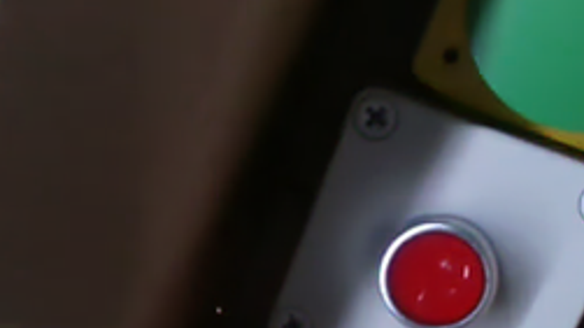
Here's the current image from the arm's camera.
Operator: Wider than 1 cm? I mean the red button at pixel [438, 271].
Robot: yes
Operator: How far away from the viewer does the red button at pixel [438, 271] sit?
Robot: 24.8 cm
